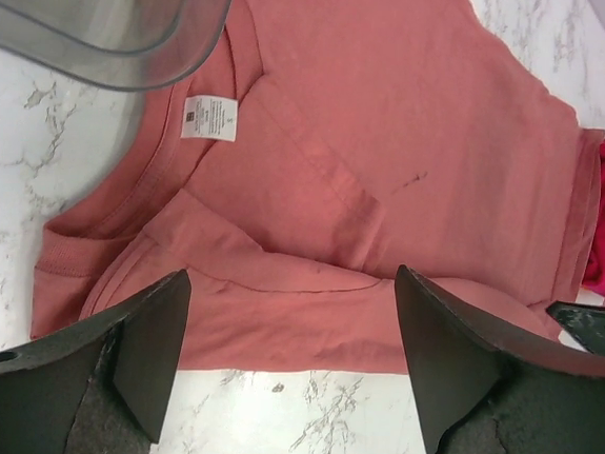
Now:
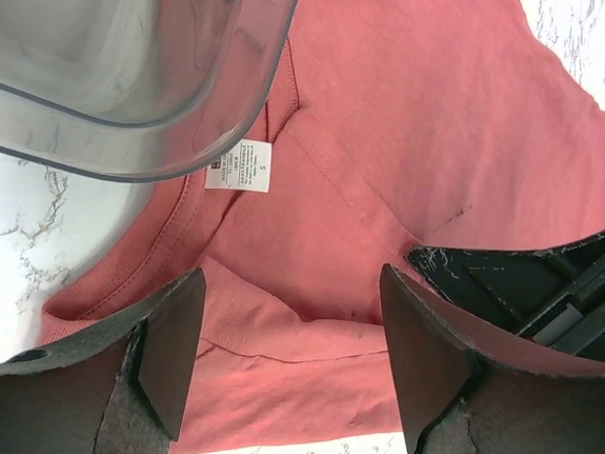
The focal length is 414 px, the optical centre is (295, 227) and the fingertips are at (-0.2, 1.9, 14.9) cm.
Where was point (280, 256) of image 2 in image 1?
[248, 201]
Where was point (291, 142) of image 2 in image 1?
[255, 104]
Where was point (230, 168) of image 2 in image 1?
[202, 120]
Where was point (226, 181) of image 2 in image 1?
[199, 131]
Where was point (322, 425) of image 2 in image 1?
[289, 355]
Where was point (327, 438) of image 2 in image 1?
[295, 369]
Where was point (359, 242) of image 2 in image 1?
[320, 196]
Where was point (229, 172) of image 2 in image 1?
[201, 123]
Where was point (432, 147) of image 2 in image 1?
[387, 118]
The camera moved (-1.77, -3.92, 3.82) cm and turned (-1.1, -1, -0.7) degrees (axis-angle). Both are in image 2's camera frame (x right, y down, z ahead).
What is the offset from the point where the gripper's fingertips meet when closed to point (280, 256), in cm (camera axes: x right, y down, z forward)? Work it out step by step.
Match in image 1: (248, 201)
Lens distortion: small
Corrected for the turn = (248, 201) rotated by (1.1, 1, 0.7) degrees = (256, 193)
Shift in y = 193 − 256 = -63 px
Pixels from centre = 193 − 227 = -34 px
Depth = (focal length × move down − pixels from centre × move ahead) / shift = (414 × (-3.92) − (-34) × 3.82) / (-63) = (-1622.88 − (-129.88)) / (-63) = -1493 / (-63) = 23.7 cm
Right of the camera = (x − centre x) × depth / focal length = (280 − 295) × 23.7 / 414 = -0.9 cm
Down from the camera = (y − centre y) × depth / focal length = (256 − 227) × 23.7 / 414 = 1.7 cm
From the fingertips = (right, down, depth) − fingertips = (-0.9, 1.7, 23.7) − (-0.2, 1.9, 14.9) = (-0.7, -0.2, 8.8) cm
Between the fingers? no
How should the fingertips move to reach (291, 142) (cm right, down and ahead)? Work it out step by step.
Match in image 1: (255, 104)
Lens distortion: small
Corrected for the turn = (255, 104) rotated by (1.1, 1, 0.7) degrees = (264, 95)
Shift in y = 95 − 142 = -47 px
Pixels from centre = 95 − 227 = -132 px
Depth = (focal length × move down − pixels from centre × move ahead) / shift = (414 × (-3.92) − (-132) × 3.82) / (-47) = (-1622.88 − (-504.24)) / (-47) = -1118.64 / (-47) = 23.8 cm
Right of the camera = (x − centre x) × depth / focal length = (291 − 295) × 23.8 / 414 = -0.2 cm
Down from the camera = (y − centre y) × depth / focal length = (142 − 227) × 23.8 / 414 = -4.9 cm
From the fingertips = (right, down, depth) − fingertips = (-0.2, -4.9, 23.8) − (-0.2, 1.9, 14.9) = (0.0, -6.8, 8.9) cm
Between the fingers? no
